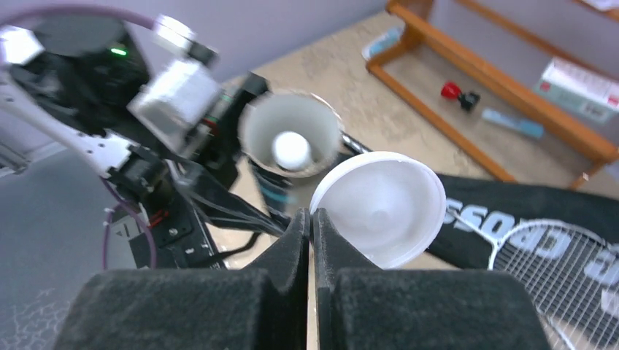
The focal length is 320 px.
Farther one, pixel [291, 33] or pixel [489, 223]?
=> pixel [291, 33]
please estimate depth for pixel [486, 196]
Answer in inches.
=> 22.5
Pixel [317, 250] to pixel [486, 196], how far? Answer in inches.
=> 22.4
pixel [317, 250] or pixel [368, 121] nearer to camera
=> pixel [317, 250]
